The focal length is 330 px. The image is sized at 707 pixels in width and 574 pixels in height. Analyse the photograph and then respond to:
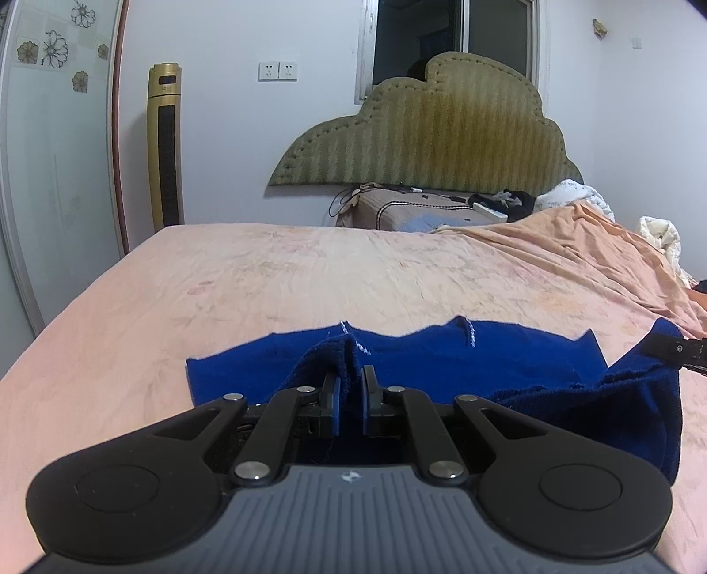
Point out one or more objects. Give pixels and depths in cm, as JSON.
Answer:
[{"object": "bed", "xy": [309, 274], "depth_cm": 56.9}, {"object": "blue garment", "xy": [442, 353], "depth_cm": 38.1}, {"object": "headboard", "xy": [423, 128], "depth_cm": 147.4}]

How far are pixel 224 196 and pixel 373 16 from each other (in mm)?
1174

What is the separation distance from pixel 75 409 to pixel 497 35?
2274 millimetres

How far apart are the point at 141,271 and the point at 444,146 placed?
4.997 feet

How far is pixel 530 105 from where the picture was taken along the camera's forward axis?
1538 mm

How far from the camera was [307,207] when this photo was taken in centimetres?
156.0

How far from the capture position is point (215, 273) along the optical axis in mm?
547

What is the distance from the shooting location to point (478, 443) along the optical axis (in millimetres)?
70

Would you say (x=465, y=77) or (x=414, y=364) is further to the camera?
(x=465, y=77)

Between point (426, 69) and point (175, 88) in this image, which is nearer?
point (175, 88)

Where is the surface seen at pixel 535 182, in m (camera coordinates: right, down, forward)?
(1.178, -0.716, 1.786)

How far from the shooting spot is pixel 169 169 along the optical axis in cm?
108.1

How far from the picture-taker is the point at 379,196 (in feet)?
4.42

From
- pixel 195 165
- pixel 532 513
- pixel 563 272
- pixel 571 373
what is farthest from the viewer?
pixel 195 165

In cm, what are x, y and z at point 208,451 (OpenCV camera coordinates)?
(-3.2, 3.5, 6.3)

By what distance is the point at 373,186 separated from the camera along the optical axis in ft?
5.00

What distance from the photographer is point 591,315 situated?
50.3 centimetres

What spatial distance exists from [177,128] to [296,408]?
1344 millimetres
